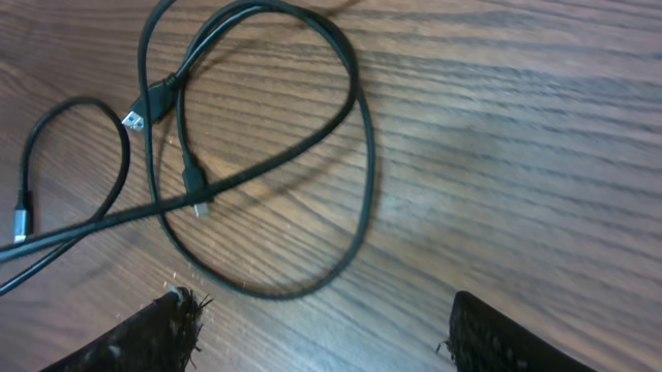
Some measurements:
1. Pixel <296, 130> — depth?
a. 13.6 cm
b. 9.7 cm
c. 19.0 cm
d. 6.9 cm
c.
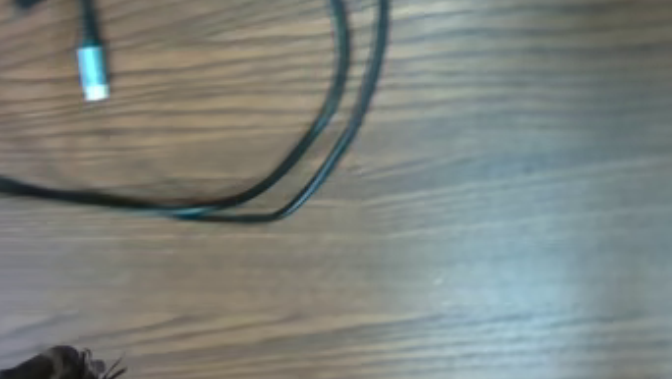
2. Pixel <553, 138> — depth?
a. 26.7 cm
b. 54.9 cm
a.
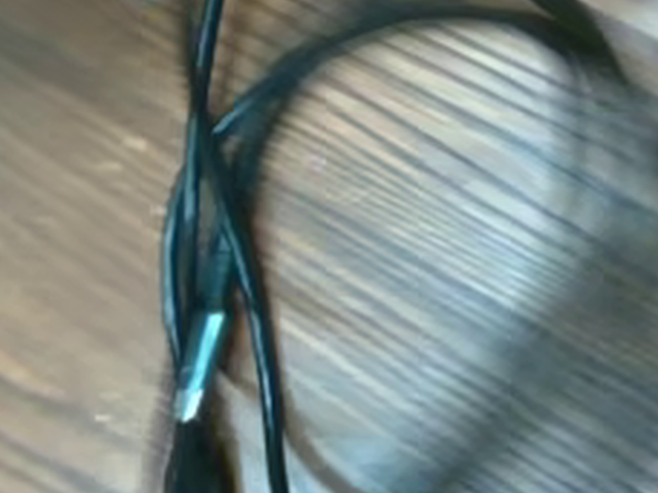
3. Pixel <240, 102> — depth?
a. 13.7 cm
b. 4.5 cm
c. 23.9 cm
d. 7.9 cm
c.
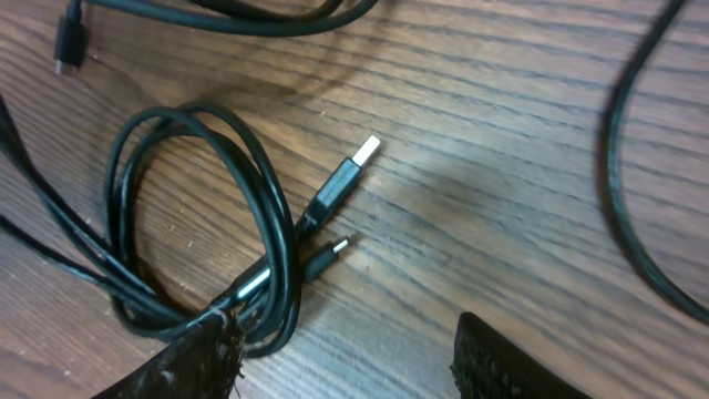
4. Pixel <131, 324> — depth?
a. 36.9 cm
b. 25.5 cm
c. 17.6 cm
c.
